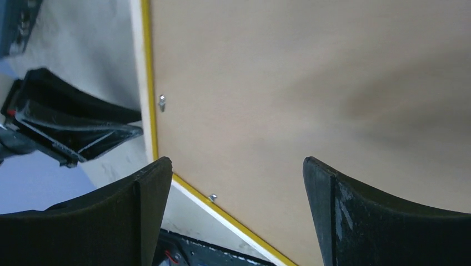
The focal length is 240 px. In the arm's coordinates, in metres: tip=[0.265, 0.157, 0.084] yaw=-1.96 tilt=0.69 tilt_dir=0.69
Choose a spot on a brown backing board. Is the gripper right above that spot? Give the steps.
Brown backing board: at (327, 80)
Going straight down, the gripper lands at: (288, 116)
Offset right in the image: about 0.025 m
Offset up in the image: about 0.037 m
Image right, in the arm's axes = (cos(yaw), sin(yaw)) = (cos(-1.96), sin(-1.96)) = (-0.379, -0.925)
Image up, in the arm's axes = (-sin(yaw), cos(yaw)) = (0.925, -0.379)
Move = offset right * image right + offset up * image up = 0.025 * (-0.379, -0.925) + 0.037 * (0.925, -0.379) = (0.025, -0.037) m
New position = tip + move = (0.265, 0.157) + (0.025, -0.037) = (0.290, 0.120) m
Length of the move = sqrt(0.025^2 + (-0.037)^2) = 0.045 m
Lined up (within 0.02 m)? 0.045 >= 0.02, so no
